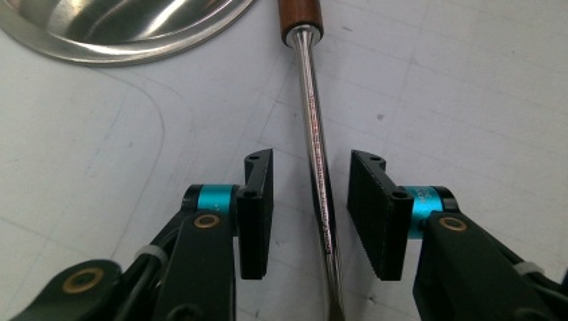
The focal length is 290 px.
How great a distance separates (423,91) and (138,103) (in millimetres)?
119

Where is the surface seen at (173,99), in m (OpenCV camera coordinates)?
(-0.045, -0.025, 0.120)

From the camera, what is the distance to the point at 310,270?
10.2 centimetres

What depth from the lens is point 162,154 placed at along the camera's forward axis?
0.374 ft

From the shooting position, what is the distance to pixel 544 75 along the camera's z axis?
4.87 inches

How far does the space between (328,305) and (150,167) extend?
0.081 m

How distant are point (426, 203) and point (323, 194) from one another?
31mm

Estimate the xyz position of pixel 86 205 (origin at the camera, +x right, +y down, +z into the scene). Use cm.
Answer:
(-7.4, 1.7, 10.9)

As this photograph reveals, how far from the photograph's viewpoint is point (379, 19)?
0.131m

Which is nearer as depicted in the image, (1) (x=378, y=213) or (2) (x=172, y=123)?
(1) (x=378, y=213)

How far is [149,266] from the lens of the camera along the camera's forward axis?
0.198 feet

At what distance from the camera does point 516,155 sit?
114mm

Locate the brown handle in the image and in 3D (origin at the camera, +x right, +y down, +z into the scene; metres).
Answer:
[302, 15], at (0.007, -0.054, 0.109)

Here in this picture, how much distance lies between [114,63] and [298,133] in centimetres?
8.4

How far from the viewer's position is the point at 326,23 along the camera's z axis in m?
0.131

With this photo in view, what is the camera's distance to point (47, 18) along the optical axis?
125 millimetres

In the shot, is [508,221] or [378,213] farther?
[508,221]
